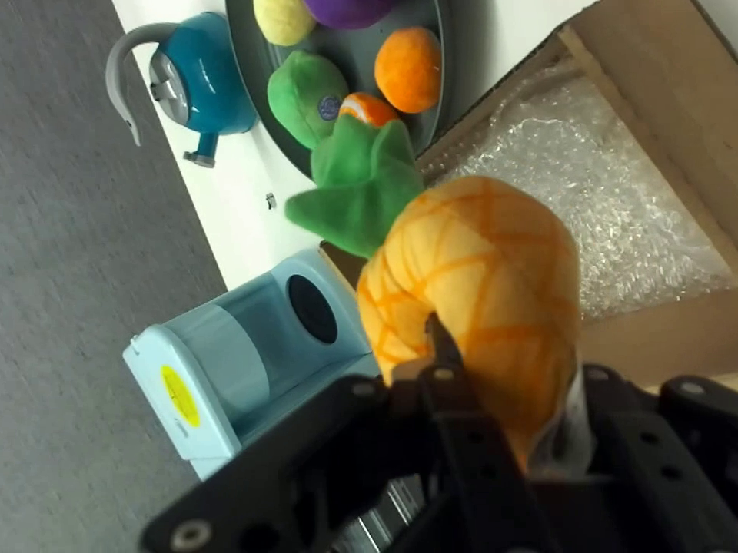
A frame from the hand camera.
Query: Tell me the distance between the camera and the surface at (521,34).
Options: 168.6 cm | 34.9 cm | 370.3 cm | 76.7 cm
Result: 34.9 cm
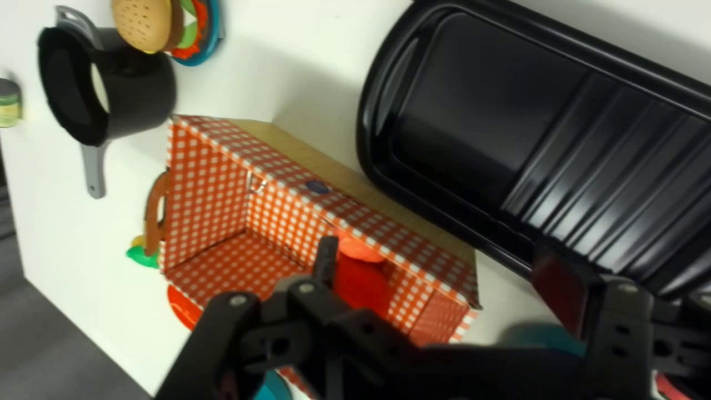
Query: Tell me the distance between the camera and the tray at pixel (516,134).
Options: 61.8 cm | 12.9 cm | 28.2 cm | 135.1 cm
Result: 28.2 cm
